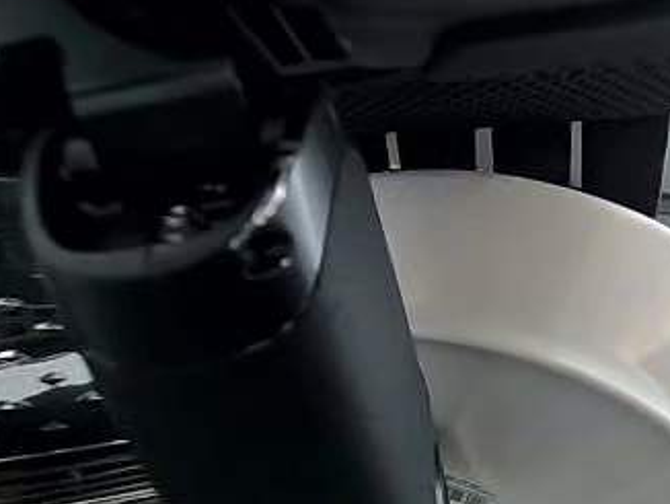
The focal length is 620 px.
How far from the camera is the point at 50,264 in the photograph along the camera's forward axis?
0.057 meters

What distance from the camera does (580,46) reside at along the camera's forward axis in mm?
51

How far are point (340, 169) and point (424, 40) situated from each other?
0.049 feet

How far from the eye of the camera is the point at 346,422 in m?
0.064

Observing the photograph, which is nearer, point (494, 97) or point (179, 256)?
point (179, 256)

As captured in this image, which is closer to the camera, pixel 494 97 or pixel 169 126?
pixel 169 126

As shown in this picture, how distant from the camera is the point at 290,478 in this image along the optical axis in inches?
2.60

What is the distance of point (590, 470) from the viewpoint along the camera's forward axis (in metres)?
0.099

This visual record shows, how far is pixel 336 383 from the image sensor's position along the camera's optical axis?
62 mm

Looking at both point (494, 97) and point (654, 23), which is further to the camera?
point (494, 97)

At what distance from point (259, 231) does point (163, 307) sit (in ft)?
0.035

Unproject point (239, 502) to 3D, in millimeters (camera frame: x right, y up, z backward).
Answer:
(-10, -28, -69)

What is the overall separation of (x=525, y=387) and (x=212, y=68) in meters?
0.068

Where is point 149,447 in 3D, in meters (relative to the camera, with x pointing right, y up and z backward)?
(-0.019, -0.021, -0.068)

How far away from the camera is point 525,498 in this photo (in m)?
0.109

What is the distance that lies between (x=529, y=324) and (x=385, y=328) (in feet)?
0.119

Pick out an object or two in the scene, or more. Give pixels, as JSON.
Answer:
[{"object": "white plate", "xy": [615, 443]}]

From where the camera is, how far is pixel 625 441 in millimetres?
93
